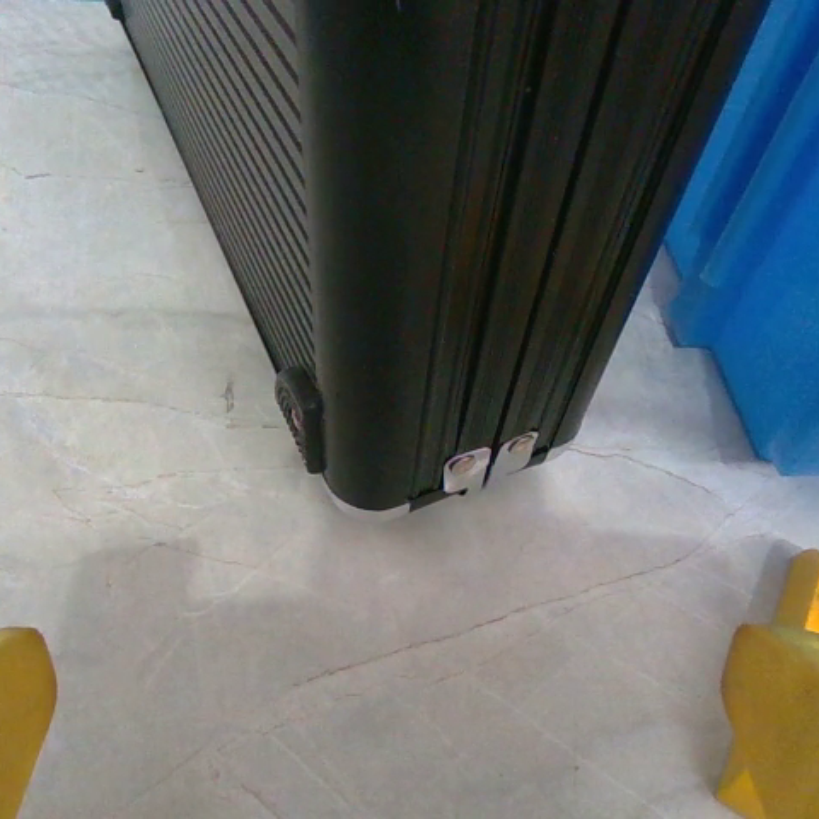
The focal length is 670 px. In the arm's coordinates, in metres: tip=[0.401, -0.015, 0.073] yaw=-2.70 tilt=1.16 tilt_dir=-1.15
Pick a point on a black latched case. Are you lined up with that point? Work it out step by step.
Black latched case: at (442, 183)
Spot straight below the gripper: (371, 762)
Gap right in the image ≈ 0.005 m
Gap up in the image ≈ 0.043 m
Image right, in the arm's axes = (cos(yaw), sin(yaw)) = (cos(-2.70), sin(-2.70)) = (-0.904, -0.427)
Image up, in the arm's axes = (-sin(yaw), cos(yaw)) = (0.427, -0.904)
Move = gap right × image right + gap up × image up = 0.005 × (-0.904, -0.427) + 0.043 × (0.427, -0.904) = (0.014, -0.041) m
Goal = tip + move = (0.401, -0.015) + (0.014, -0.041) = (0.415, -0.056) m
Distance to move = √(0.014² + (-0.041)²) = 0.043 m
Lined up (within 0.02 m)? 0.043 ≥ 0.02, so no
